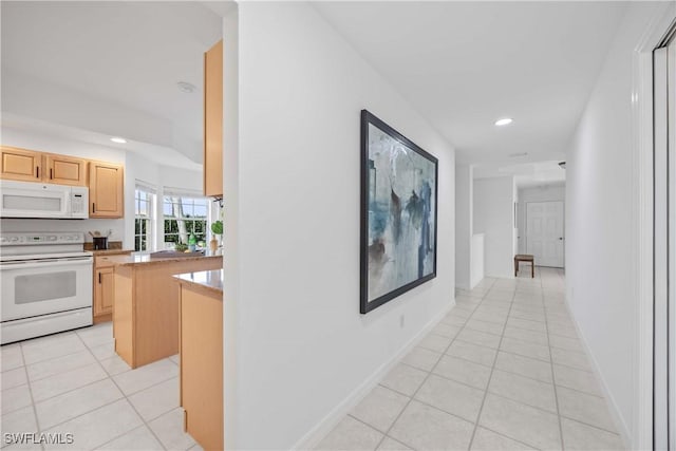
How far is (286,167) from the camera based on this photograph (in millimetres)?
1370

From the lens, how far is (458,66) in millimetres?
2025

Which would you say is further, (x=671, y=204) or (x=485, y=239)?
(x=485, y=239)

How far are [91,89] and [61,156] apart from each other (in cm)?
115

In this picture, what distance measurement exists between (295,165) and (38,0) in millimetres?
1946

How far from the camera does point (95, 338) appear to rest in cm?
304

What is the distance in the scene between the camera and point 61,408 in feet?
6.10

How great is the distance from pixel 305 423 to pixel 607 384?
2091 mm

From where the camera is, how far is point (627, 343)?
1.52 meters

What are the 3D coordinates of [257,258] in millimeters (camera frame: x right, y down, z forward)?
(-358, 145, 1221)

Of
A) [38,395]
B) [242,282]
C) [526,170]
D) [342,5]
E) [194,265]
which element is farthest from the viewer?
[526,170]

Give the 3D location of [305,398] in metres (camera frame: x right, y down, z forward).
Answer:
(-0.18, 0.95, 1.50)

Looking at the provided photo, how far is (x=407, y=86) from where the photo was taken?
2334mm

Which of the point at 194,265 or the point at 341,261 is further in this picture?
the point at 194,265

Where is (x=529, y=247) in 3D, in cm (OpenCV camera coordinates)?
(576, 67, 827)

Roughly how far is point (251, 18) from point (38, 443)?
2.57 metres

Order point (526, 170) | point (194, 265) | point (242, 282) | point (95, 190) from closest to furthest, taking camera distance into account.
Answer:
point (242, 282) → point (194, 265) → point (95, 190) → point (526, 170)

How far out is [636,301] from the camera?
1.36 metres

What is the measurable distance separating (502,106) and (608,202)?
4.31 ft

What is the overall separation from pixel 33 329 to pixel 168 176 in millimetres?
2932

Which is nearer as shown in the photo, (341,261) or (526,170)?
(341,261)

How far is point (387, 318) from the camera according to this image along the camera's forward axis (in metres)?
2.29

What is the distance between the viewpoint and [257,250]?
1221 millimetres
